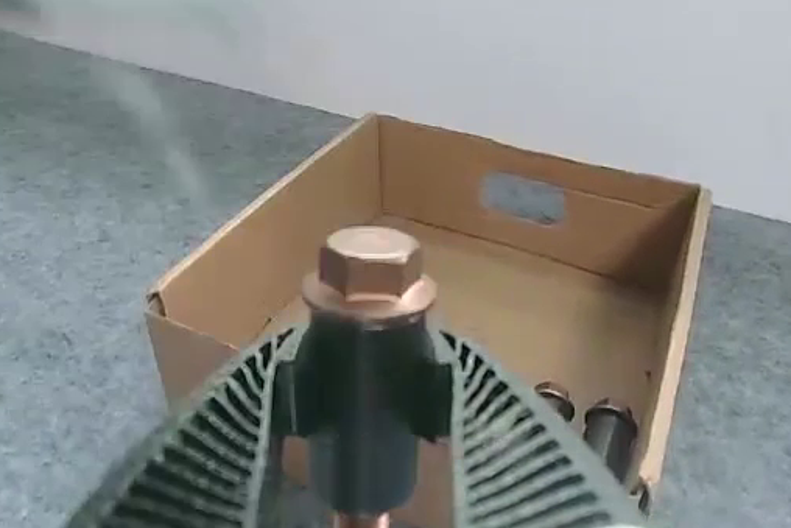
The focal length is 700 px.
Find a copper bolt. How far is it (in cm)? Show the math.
Position in the image: (371, 279)
Opposite edges: (315, 273), (422, 273)
Span in the image = 422 - 315 = 107 px
True span ≈ 1.7 cm
Depth = focal length · true span / span in the image = 700 · 1.7 / 107 = 11.1 cm
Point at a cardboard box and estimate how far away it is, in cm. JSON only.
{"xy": [575, 288], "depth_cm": 38.8}
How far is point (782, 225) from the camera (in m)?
0.468
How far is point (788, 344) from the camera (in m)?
0.364
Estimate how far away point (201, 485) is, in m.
0.085
